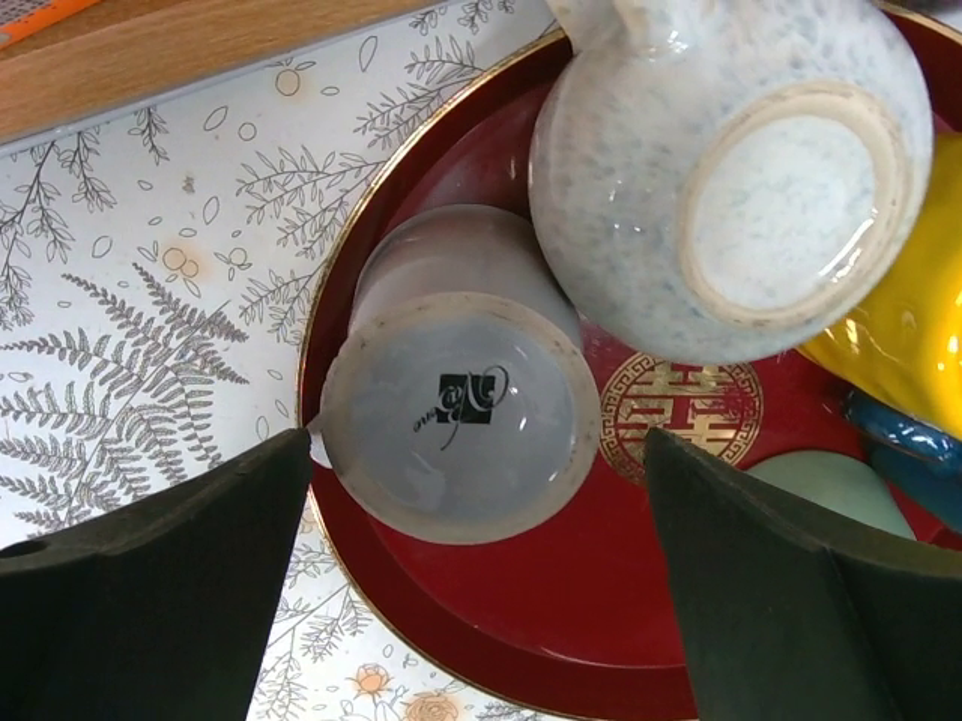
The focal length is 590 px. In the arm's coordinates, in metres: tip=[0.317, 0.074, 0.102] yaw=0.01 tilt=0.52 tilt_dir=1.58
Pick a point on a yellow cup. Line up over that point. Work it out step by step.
Yellow cup: pixel (893, 346)
Going straight down, the gripper lands at: (476, 442)
Offset right in the image: about 0.113 m
Offset up in the image: about 0.020 m
Image right, in the arm's axes = (cos(yaw), sin(yaw)) = (cos(0.01), sin(0.01)) = (1.000, 0.010)
Image up, in the arm's axes = (-sin(yaw), cos(yaw)) = (-0.010, 1.000)
Move = offset right * image right + offset up * image up = 0.113 * (1.000, 0.010) + 0.020 * (-0.010, 1.000) = (0.113, 0.021) m
New position = tip + move = (0.317, 0.074) + (0.113, 0.021) = (0.430, 0.095) m
Length of the move = sqrt(0.113^2 + 0.021^2) = 0.115 m
Lined up already (within 0.02 m)? 0.115 >= 0.02, so no
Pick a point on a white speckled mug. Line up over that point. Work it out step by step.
White speckled mug: pixel (732, 149)
Going straight down, the gripper lands at: (476, 442)
Offset right in the image: about 0.053 m
Offset up in the image: about 0.069 m
Image right, in the arm's axes = (cos(yaw), sin(yaw)) = (cos(0.01), sin(0.01)) = (1.000, 0.010)
Image up, in the arm's axes = (-sin(yaw), cos(yaw)) = (-0.010, 1.000)
Move = offset right * image right + offset up * image up = 0.053 * (1.000, 0.010) + 0.069 * (-0.010, 1.000) = (0.052, 0.070) m
New position = tip + move = (0.317, 0.074) + (0.052, 0.070) = (0.369, 0.144) m
Length of the move = sqrt(0.052^2 + 0.070^2) = 0.087 m
Lined up already (within 0.02 m)? 0.087 >= 0.02, so no
